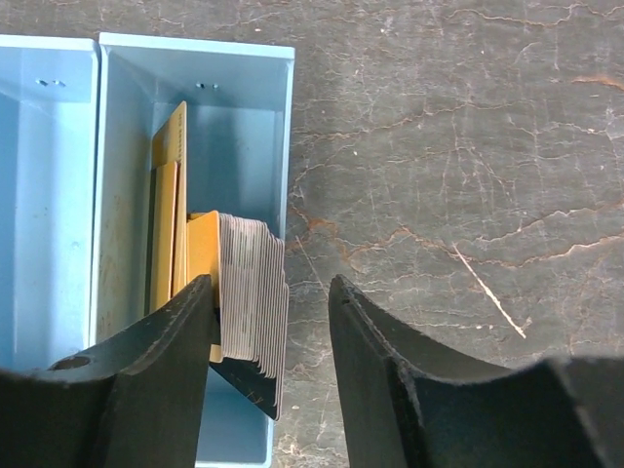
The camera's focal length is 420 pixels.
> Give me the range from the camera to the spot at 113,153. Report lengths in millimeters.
I'd estimate 165 mm.
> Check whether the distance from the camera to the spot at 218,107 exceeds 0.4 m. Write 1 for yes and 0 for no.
0
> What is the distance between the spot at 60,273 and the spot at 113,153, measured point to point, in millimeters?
Close to 98 mm.
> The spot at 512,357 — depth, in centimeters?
25.3 cm or so.
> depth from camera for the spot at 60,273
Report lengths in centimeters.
Close to 22.2 cm.
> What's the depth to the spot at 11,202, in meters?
0.214 m, roughly.
